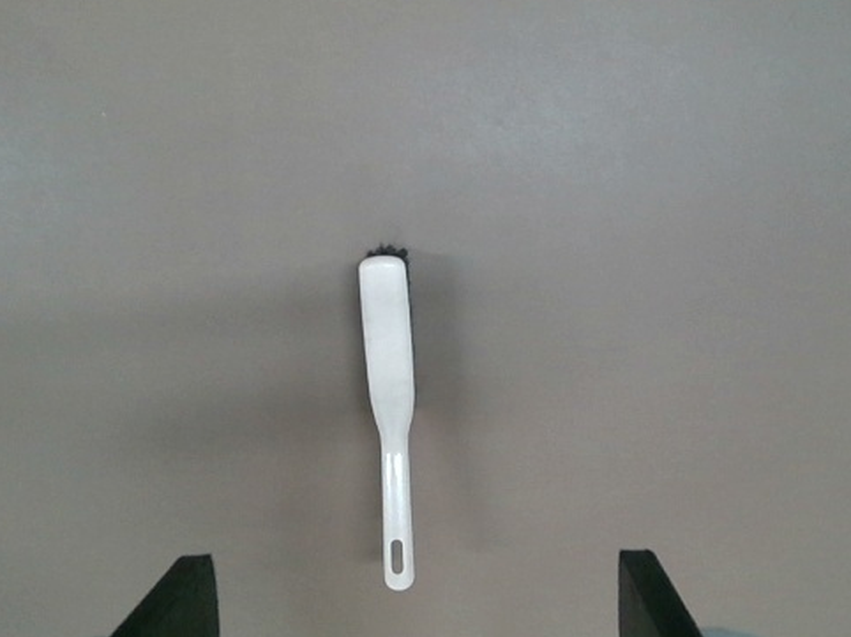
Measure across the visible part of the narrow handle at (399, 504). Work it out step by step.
True size ≈ 13.0 cm
Opposite edges: (399, 450), (399, 590)
Size in pixels = 590 - 450 = 140 px
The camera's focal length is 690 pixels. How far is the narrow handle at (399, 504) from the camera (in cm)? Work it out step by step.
Depth = focal length × true size / size in pixels = 690 × 13.0 / 140 = 64.1 cm
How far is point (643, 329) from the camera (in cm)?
61.1
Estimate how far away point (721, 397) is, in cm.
62.4
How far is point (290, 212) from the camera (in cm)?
58.8
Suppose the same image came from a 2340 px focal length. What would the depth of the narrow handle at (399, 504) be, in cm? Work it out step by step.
Depth = focal length × true size / size in pixels = 2340 × 13.0 / 140 = 217.3 cm
